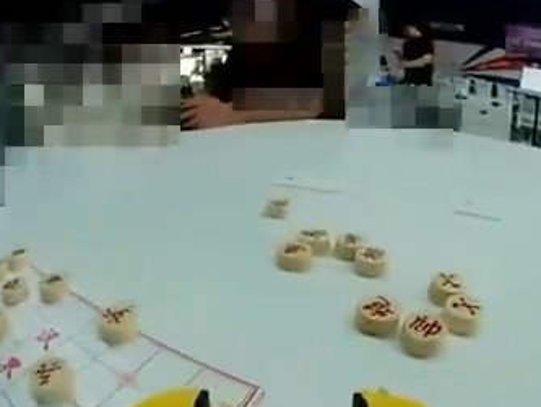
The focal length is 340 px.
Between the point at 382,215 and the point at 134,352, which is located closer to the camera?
the point at 134,352

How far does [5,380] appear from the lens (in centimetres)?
13.9

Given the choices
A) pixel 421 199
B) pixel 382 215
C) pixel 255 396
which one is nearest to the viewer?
pixel 255 396

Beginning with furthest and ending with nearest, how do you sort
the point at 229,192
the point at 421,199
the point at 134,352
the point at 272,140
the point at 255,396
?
the point at 272,140 > the point at 229,192 > the point at 421,199 > the point at 134,352 > the point at 255,396

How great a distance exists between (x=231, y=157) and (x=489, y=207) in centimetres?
42.0

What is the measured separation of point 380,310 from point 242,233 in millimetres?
160

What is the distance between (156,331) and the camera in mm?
189

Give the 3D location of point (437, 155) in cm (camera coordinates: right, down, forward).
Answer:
(30.3, -9.2, 56.7)

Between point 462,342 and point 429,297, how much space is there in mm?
45

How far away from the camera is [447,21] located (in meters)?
3.792

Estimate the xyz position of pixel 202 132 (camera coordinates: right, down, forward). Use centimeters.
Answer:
(-18.2, -19.1, 89.4)

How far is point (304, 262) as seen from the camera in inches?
9.79

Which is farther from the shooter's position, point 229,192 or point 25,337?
point 229,192

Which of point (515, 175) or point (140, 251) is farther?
point (515, 175)

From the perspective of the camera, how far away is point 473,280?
0.708 feet

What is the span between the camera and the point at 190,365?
164 millimetres

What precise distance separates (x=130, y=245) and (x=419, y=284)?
0.250 metres

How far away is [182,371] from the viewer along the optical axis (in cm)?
15.9

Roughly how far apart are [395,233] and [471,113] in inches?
108.20

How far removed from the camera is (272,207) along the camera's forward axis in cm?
34.0

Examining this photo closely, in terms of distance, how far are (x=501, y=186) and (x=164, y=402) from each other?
0.488 m

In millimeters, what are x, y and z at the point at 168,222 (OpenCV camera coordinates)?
(-107, 18, 347)

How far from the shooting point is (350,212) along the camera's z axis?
342mm
